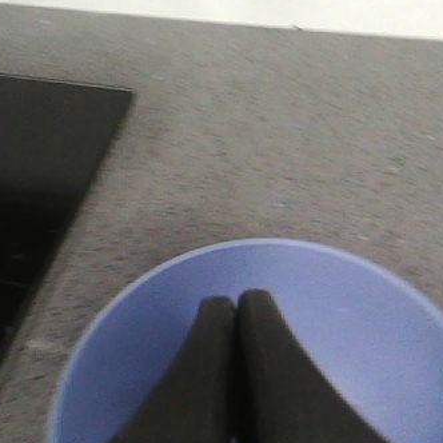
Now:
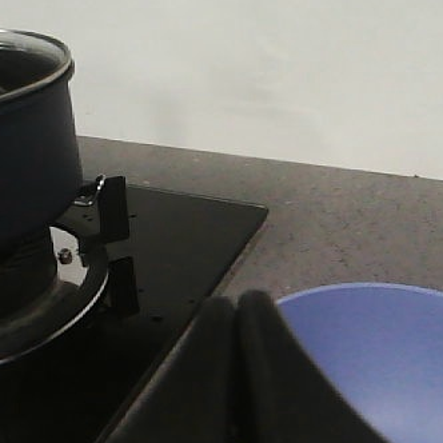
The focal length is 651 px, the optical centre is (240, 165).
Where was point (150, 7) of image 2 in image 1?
out of view
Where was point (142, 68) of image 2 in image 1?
out of view
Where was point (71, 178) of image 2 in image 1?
out of view
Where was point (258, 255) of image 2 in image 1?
[127, 155]
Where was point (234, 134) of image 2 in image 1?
out of view
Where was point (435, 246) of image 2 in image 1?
[318, 122]
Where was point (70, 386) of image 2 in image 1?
out of view
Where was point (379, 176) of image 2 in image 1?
[257, 32]
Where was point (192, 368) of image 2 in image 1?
on the gripper
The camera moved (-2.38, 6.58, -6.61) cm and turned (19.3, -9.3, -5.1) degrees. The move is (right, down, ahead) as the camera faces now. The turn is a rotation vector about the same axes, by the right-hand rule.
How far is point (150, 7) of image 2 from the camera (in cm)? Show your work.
Same point in image 1: out of view, so can't triangulate
Depth ≈ 61.3 cm
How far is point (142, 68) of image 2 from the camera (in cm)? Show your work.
Same point in image 1: out of view, so can't triangulate
Depth ≈ 64.4 cm
